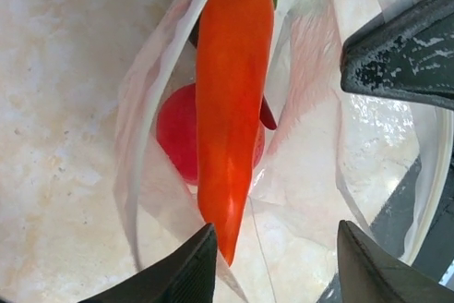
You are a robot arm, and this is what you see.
Looking at the image, the orange carrot @ x=232, y=96 is positioned relative to the bag @ x=316, y=170 in this vertical direction: up.
The side of the image the bag @ x=316, y=170 must move toward to reach the orange carrot @ x=232, y=96 is the left.
the orange carrot @ x=232, y=96 is the destination; in depth from the camera, the bag @ x=316, y=170 goes closer
